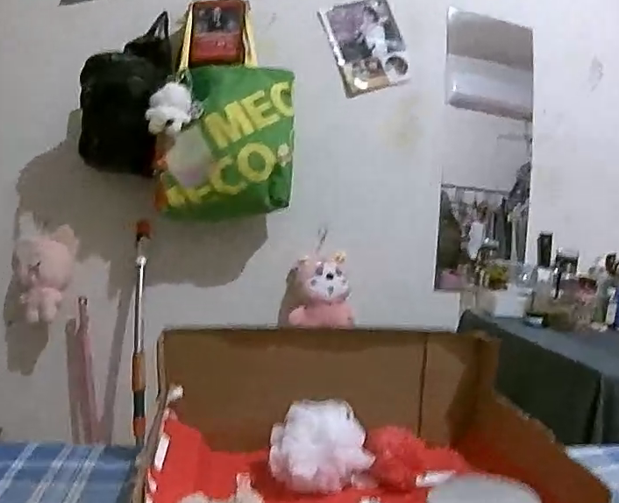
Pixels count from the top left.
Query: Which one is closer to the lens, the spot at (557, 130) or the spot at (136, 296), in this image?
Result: spot at (136, 296)
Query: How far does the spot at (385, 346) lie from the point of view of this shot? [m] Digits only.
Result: 0.57
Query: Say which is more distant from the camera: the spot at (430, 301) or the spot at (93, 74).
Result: spot at (430, 301)
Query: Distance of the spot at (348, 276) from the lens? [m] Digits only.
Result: 1.49
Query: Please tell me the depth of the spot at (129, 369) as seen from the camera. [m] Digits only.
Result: 1.42
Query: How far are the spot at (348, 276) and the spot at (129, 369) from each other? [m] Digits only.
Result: 0.66
